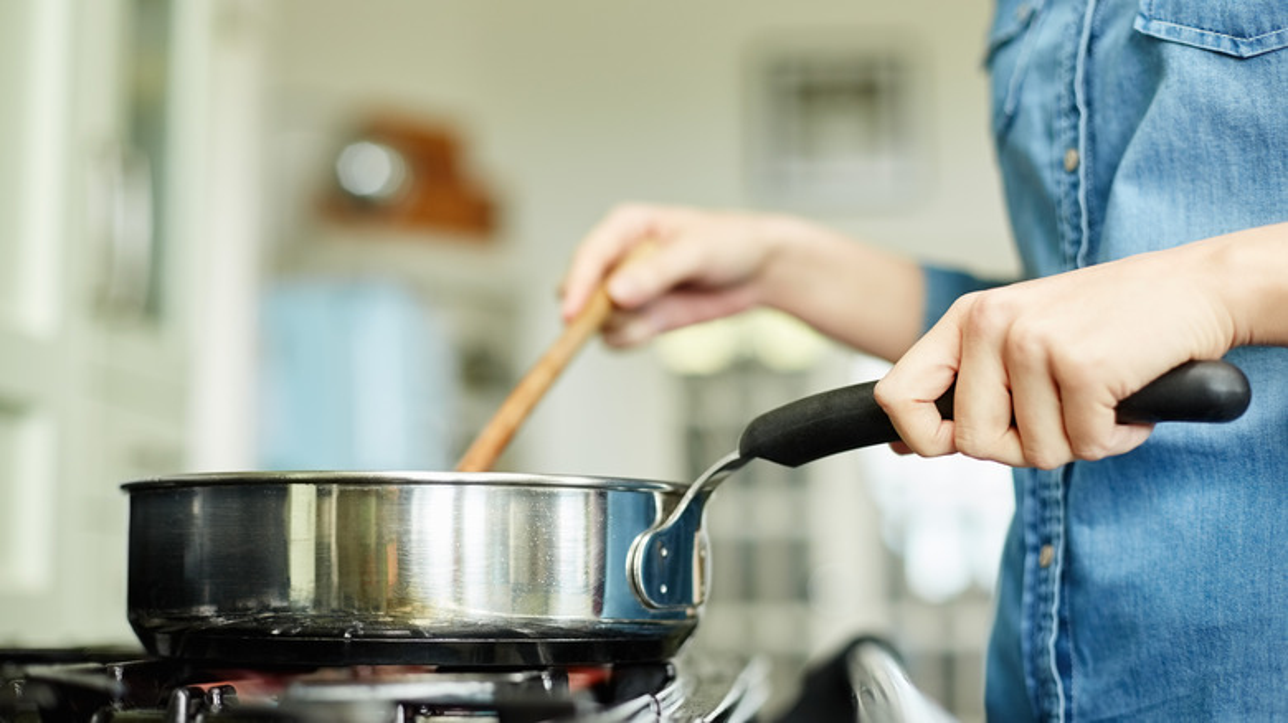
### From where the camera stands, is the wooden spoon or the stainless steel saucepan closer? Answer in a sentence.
The nearer one is the stainless steel saucepan.

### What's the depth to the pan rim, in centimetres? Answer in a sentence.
The camera is 79.3 centimeters from the pan rim.

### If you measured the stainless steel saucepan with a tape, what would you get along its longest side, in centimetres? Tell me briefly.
Somewhere around 43.3 centimeters.

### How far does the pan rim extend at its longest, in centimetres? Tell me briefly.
Maybe 21.6 centimeters.

